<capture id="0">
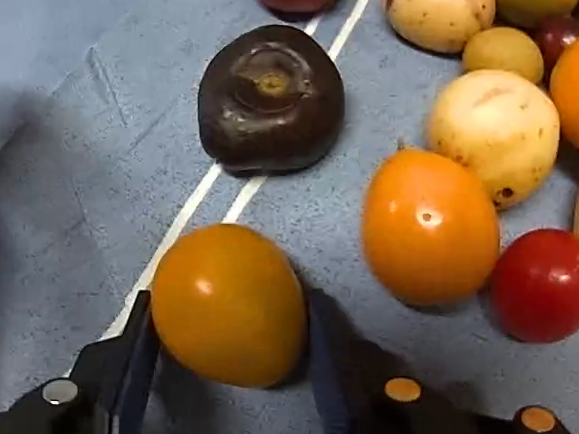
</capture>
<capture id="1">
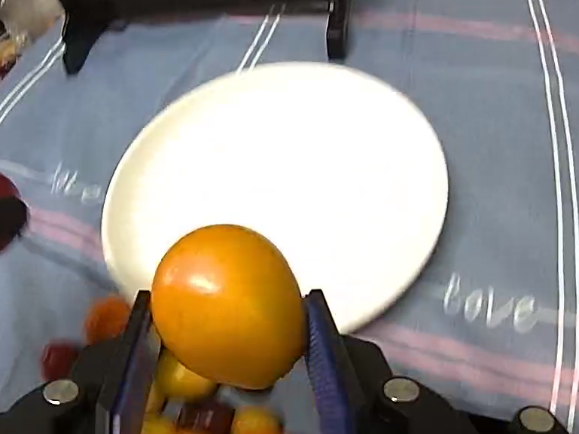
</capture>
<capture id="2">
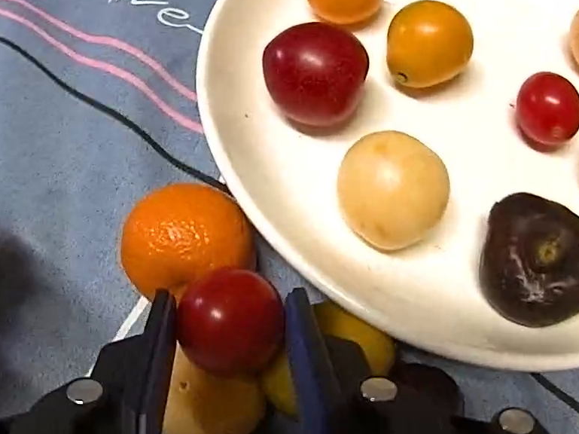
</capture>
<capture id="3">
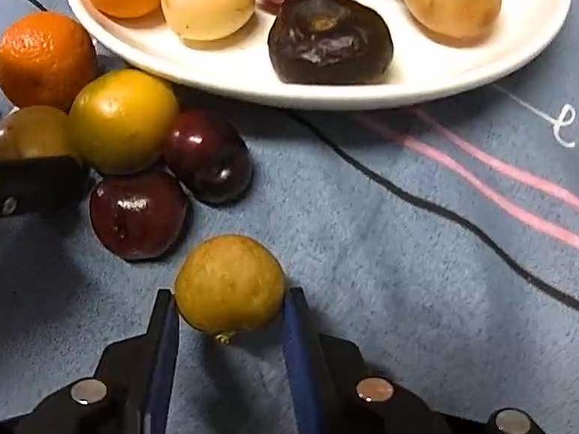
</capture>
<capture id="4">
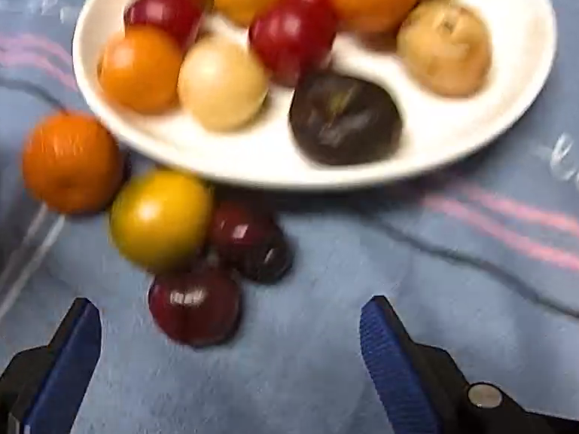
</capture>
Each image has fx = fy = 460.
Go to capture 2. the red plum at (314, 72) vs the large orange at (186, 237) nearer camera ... The large orange.
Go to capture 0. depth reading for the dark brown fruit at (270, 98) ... 0.130 m.
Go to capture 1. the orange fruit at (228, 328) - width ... 0.041 m.
